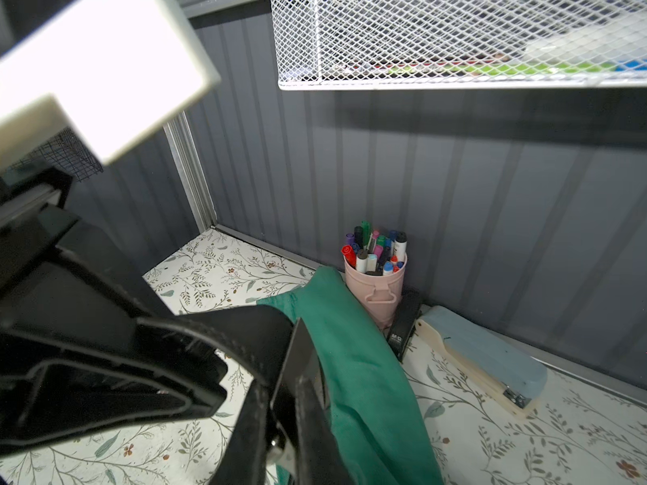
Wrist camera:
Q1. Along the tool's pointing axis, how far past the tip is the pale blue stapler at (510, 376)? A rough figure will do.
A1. Approx. 6 inches.

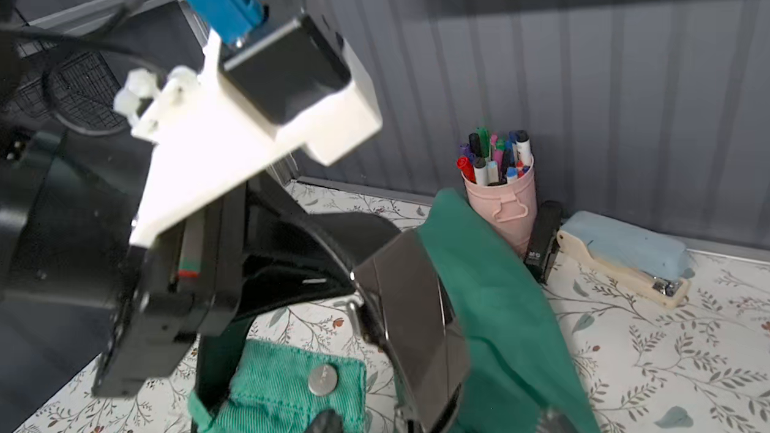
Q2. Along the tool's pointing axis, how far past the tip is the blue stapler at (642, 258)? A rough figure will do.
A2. Approx. 12 inches.

